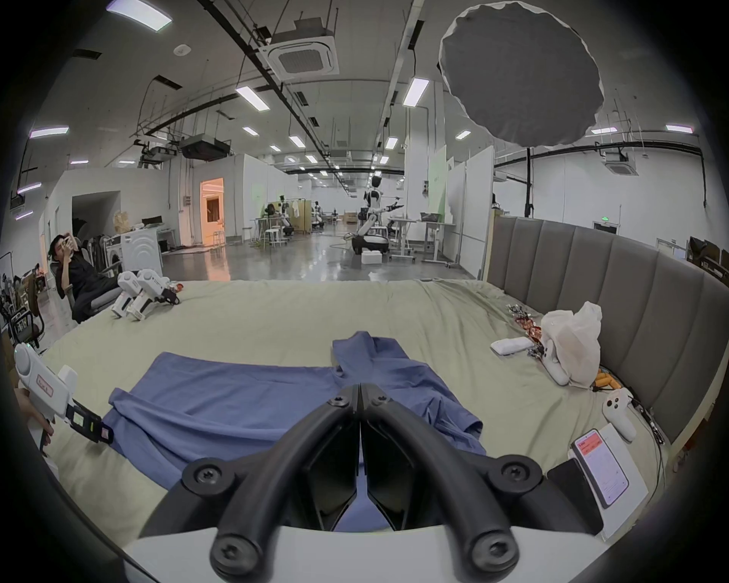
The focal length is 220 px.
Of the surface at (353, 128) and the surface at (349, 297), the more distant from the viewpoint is the surface at (353, 128).
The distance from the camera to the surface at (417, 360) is 459 mm.
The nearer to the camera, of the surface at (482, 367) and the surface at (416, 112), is the surface at (482, 367).
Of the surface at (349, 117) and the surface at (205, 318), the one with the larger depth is the surface at (349, 117).
